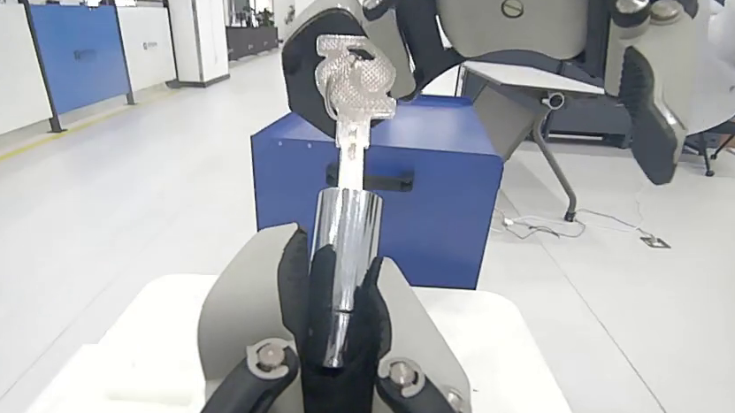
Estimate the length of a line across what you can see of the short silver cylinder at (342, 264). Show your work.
Physical span ≈ 5.2 cm
Edge pixels: (331, 367), (351, 189)
Span in pixels = √((351 − 331)² + (367 − 189)²) = 179 px
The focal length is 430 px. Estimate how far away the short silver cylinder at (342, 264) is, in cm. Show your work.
Distance = focal length × physical span ÷ span in pixels = 430 × 5.2 ÷ 179 = 12.5 cm
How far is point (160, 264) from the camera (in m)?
1.877
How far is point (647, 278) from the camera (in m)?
1.946
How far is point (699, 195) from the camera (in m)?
2.951
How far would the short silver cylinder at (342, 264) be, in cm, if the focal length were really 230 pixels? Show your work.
Distance = focal length × physical span ÷ span in pixels = 230 × 5.2 ÷ 179 = 6.7 cm
